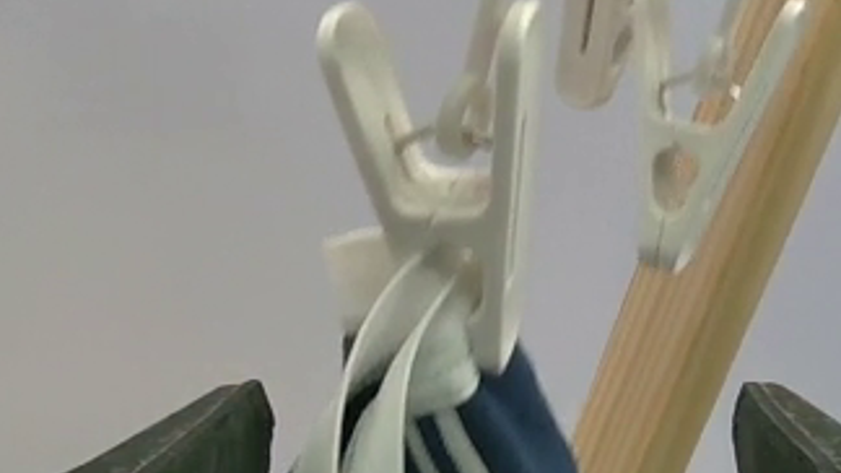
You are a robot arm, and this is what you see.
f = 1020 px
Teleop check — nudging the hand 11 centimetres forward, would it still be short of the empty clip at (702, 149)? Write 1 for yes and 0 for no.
0
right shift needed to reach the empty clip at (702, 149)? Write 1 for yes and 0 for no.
1
